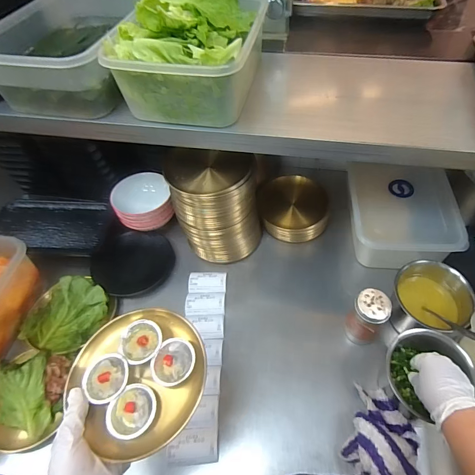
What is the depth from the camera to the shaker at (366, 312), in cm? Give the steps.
Opposite edges: (378, 289), (358, 344)
Real span parallel to the image plane ≈ 10.5 cm
Span in pixels = sqrt((378 - 358)^2 + (344 - 289)^2) = 59 px
Focal length ≈ 330 px
Depth = focal length * real span / span in pixels = 330 * 10.5 / 59 = 58.7 cm
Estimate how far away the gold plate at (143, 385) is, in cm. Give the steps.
Opposite edges: (136, 310), (136, 461)
Real span parallel to the image plane ≈ 18.4 cm
Span in pixels = 461 - 310 = 151 px
Depth = focal length * real span / span in pixels = 330 * 18.4 / 151 = 40.2 cm
